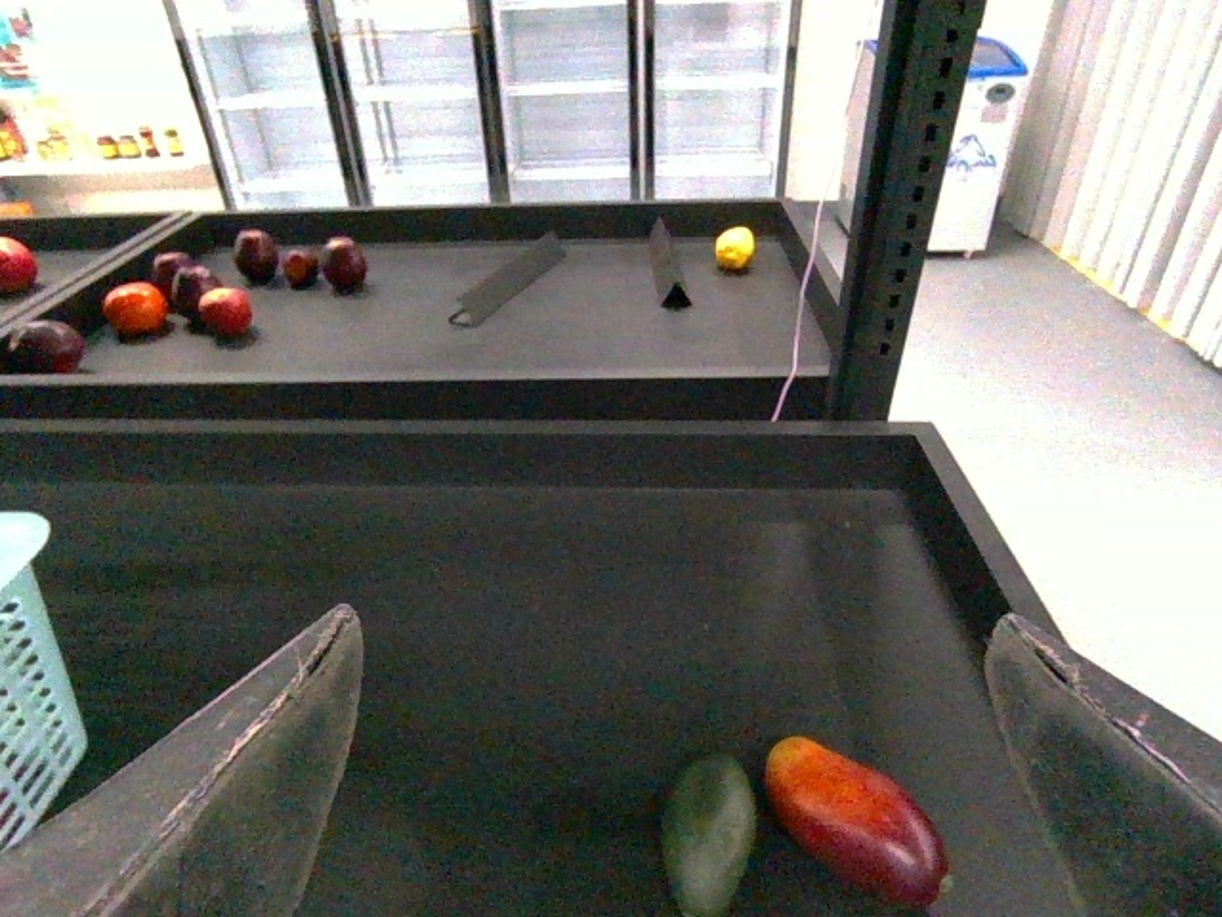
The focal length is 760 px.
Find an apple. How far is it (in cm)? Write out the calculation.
Position in the image: (20, 266)
Edge pixels: (19, 243), (19, 291)
Size in pixels = 291 - 243 = 48 px
True size ≈ 8.5 cm
Depth = focal length * true size / size in pixels = 760 * 8.5 / 48 = 134.6 cm
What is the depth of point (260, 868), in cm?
7.6
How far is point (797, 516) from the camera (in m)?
0.790
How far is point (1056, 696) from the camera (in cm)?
8.6
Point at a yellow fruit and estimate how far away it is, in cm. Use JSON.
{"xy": [736, 243], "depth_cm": 132.9}
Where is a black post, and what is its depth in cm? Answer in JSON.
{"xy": [927, 39], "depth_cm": 61.9}
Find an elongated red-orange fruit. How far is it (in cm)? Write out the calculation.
Position in the image: (846, 812)
Edge pixels: (831, 869), (880, 772)
Size in pixels = sqrt((880 - 831)^2 + (869 - 772)^2) = 109 px
True size ≈ 6.6 cm
Depth = focal length * true size / size in pixels = 760 * 6.6 / 109 = 46.0 cm
